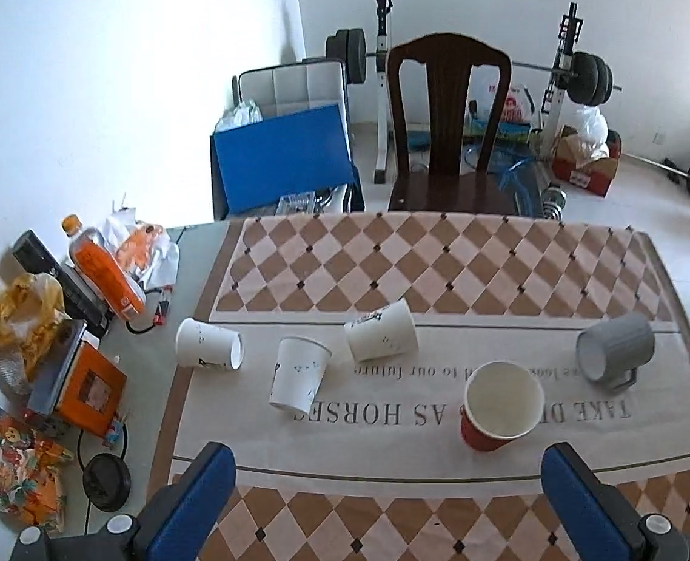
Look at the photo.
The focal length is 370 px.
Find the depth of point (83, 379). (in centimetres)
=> The camera is 45.0 centimetres from point (83, 379).
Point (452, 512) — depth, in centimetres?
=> Looks like 37.0 centimetres.
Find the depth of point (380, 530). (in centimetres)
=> 36.8 centimetres or so.
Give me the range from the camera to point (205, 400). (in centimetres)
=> The camera is 51.0 centimetres from point (205, 400).
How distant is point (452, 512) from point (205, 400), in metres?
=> Best guess: 0.379 metres.
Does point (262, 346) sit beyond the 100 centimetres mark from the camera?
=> nope
